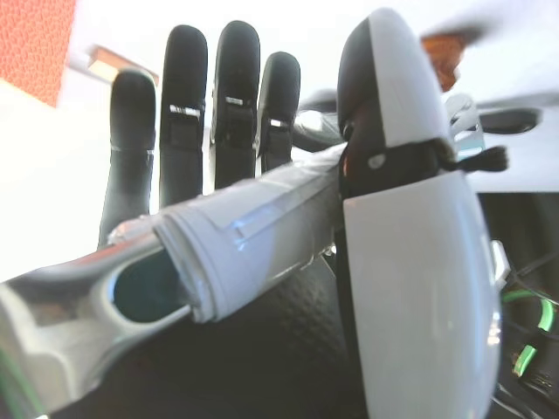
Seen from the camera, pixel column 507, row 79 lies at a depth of 22.0 cm.
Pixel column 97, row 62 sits 26.2 cm from the camera.
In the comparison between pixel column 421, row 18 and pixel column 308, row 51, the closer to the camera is pixel column 421, row 18.
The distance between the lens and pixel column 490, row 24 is 17.2 cm.
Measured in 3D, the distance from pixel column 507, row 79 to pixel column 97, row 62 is 37.5 cm.
